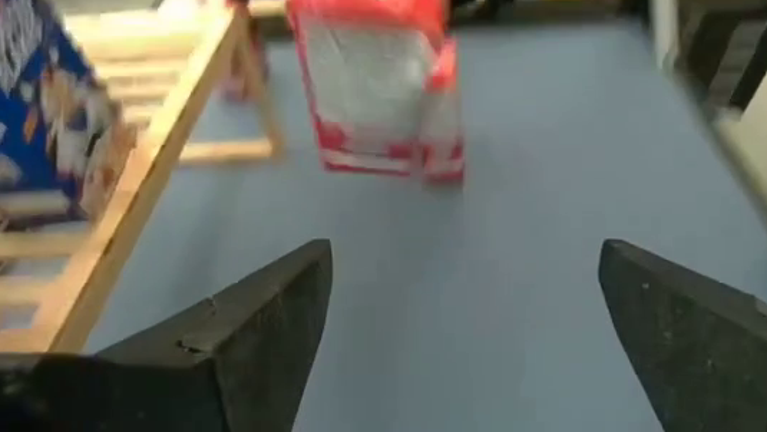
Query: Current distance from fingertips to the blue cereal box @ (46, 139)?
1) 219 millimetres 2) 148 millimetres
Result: 1) 219 millimetres
